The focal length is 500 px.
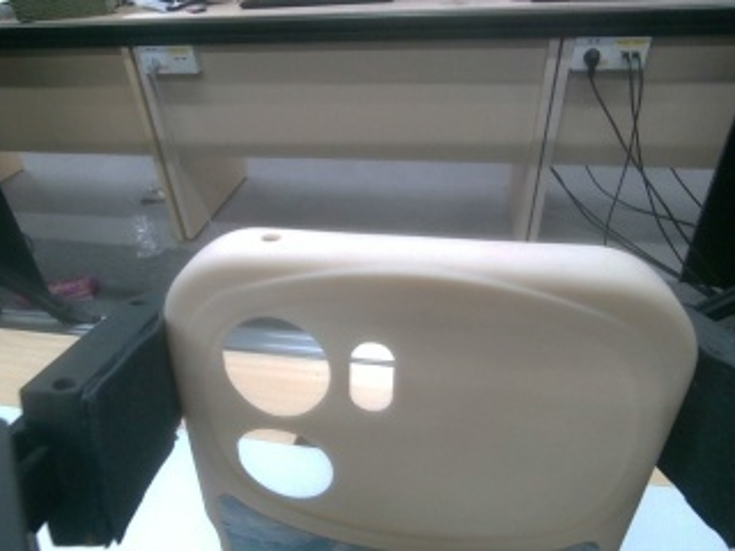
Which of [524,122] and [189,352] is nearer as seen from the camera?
[189,352]

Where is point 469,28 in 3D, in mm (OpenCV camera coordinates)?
(186, -451, 917)

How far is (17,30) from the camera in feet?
3.236

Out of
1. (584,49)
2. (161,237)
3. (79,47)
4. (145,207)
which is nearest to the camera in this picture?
(79,47)

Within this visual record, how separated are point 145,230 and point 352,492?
1.965 meters

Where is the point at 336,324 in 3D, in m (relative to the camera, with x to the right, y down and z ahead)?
(-0.005, 0.008, 0.077)

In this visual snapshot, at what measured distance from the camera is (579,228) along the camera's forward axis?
5.968ft

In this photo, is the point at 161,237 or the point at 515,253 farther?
the point at 161,237

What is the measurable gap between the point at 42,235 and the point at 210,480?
7.153 feet

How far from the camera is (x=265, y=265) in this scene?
76mm

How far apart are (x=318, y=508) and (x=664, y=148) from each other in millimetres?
1615

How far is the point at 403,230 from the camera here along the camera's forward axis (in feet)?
6.076

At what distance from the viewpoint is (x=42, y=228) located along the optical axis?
1926 mm

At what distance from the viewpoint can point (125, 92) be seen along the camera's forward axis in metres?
1.532

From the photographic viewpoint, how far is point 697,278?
126.3cm

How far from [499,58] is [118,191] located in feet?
5.525

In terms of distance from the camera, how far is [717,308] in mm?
1104
